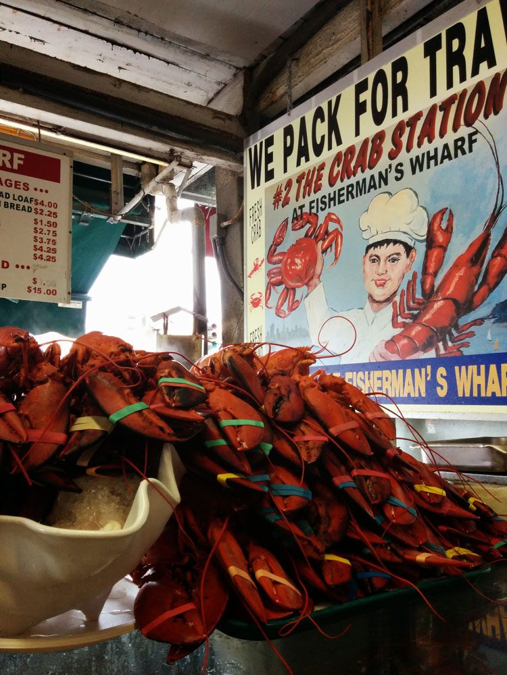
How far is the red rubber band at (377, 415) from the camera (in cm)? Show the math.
Edges: (365, 416), (388, 415)
Physical size ≈ 5.2 cm
Size in pixels = √((388 − 365)² + (416 − 415)²) = 23 px
Focal length ≈ 530 px
Depth = focal length × physical size / size in pixels = 530 × 5.2 / 23 = 119.8 cm
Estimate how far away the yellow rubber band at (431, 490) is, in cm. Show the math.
Edges: (413, 487), (445, 492)
Physical size ≈ 7.3 cm
Size in pixels = √((445 − 413)² + (492 − 487)²) = 32 px
Depth = focal length × physical size / size in pixels = 530 × 7.3 / 32 = 120.9 cm
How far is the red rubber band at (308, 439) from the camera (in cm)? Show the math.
Edges: (293, 438), (328, 438)
Physical size ≈ 6.7 cm
Size in pixels = 328 − 293 = 35 px
Depth = focal length × physical size / size in pixels = 530 × 6.7 / 35 = 101.5 cm
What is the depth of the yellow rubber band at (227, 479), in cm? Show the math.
Edges: (216, 478), (242, 478)
Physical size ≈ 4.3 cm
Size in pixels = 242 − 216 = 26 px
Depth = focal length × physical size / size in pixels = 530 × 4.3 / 26 = 87.7 cm
